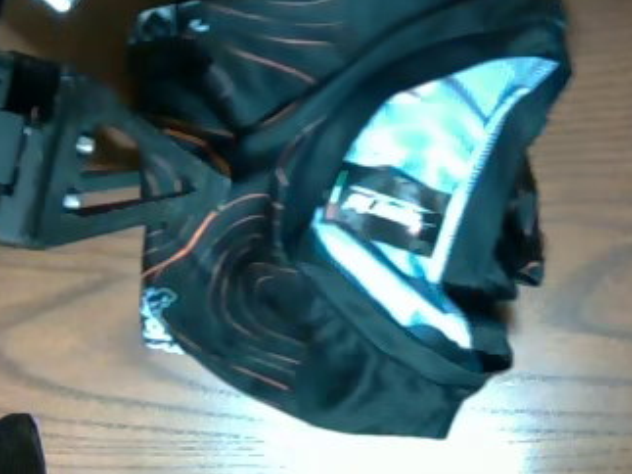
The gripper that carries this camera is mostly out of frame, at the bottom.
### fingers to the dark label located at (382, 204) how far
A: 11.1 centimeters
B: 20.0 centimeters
B: 20.0 centimeters

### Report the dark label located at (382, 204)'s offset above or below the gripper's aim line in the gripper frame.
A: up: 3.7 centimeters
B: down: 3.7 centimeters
B: down: 3.7 centimeters

